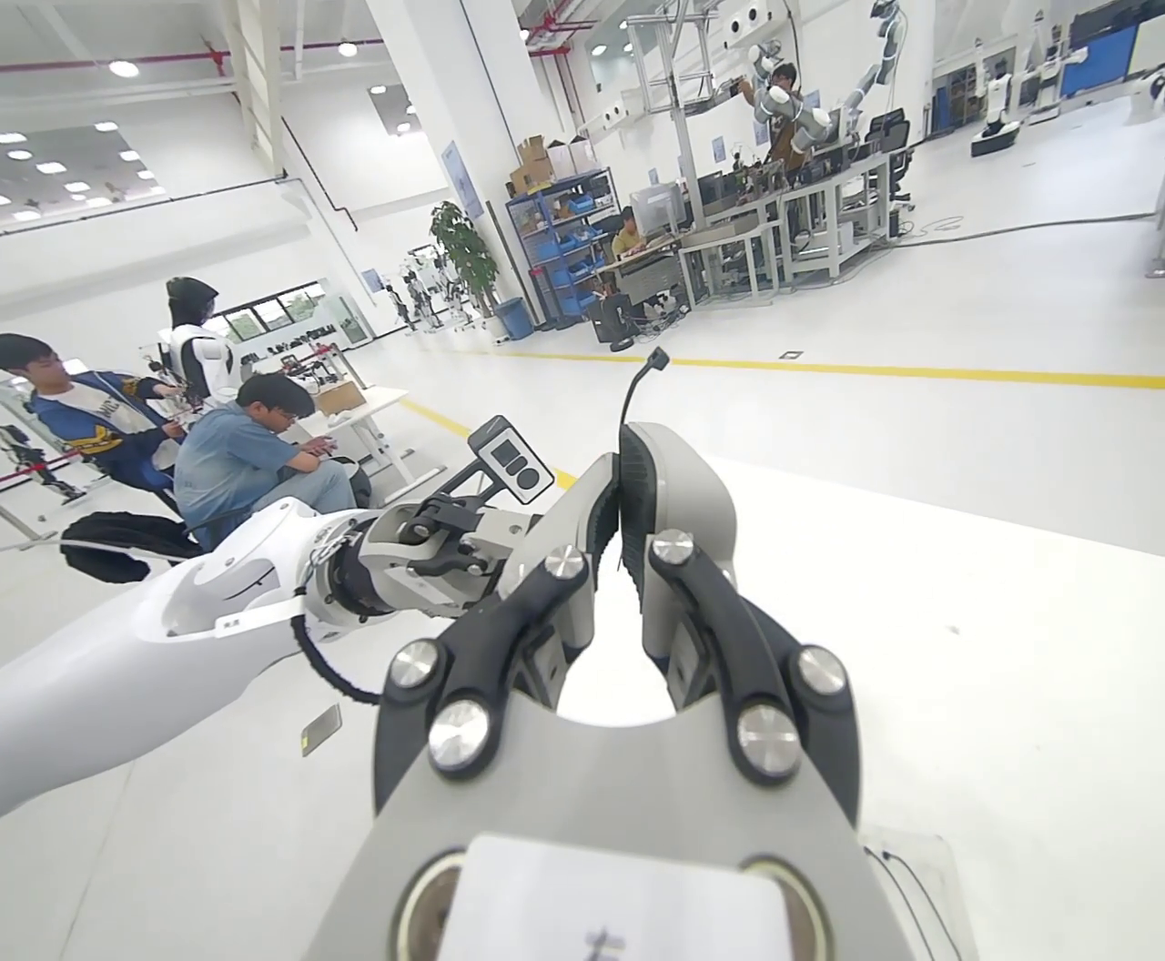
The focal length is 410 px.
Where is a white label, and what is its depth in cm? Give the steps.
Location: (528, 899)
Endpoints: (454, 897), (782, 897)
Apparent size = 782 - 454 = 328 px
Actual size: about 3.5 cm
Distance from the camera = focal length * actual size / apparent size = 410 * 3.5 / 328 = 4.4 cm
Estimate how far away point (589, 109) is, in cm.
636.5
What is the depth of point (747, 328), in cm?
336.7
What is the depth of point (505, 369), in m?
4.583
